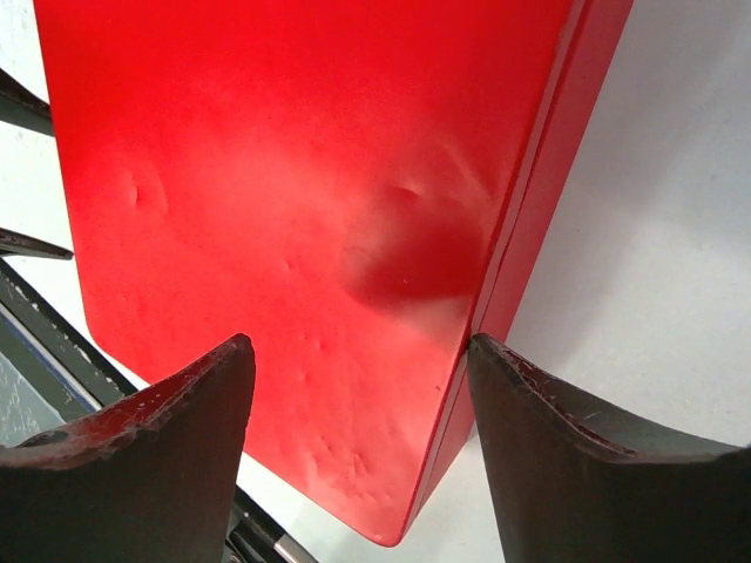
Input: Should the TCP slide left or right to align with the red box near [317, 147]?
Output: left
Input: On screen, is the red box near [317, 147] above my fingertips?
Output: yes
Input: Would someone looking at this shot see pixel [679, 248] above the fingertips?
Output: yes
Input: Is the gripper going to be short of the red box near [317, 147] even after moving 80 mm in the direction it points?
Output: no
